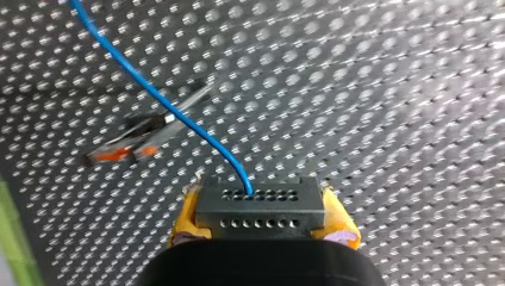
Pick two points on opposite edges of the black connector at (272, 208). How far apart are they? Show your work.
True span ≈ 4.4 cm
Edges: (194, 207), (323, 209)
Span in the image = √((323 - 194)² + (209 - 207)²) = 129 px
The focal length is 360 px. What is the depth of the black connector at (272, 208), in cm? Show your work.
Depth = focal length · true span / span in the image = 360 · 4.4 / 129 = 12.3 cm
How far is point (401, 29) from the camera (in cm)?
28.2
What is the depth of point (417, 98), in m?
0.299
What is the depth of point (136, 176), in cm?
37.0
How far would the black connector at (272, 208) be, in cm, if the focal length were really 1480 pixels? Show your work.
Depth = focal length · true span / span in the image = 1480 · 4.4 / 129 = 50.5 cm
